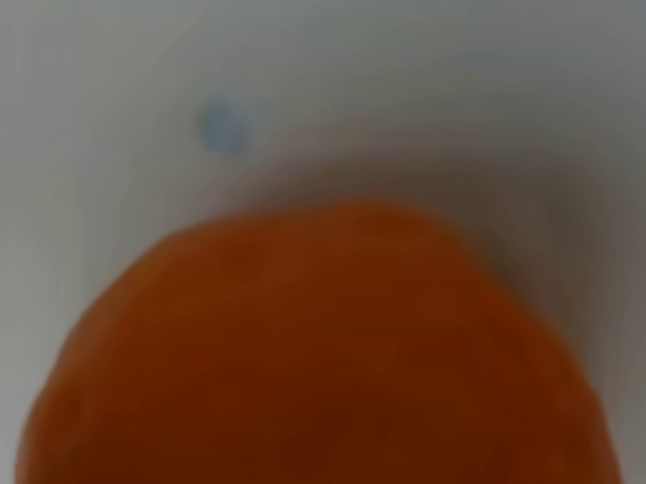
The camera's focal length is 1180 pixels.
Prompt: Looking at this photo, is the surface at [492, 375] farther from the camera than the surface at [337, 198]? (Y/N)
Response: N

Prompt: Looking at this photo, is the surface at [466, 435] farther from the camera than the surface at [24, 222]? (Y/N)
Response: N

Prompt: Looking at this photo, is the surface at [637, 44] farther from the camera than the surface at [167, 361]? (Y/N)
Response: Y

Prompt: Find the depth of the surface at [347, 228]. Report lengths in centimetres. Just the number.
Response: 14.8

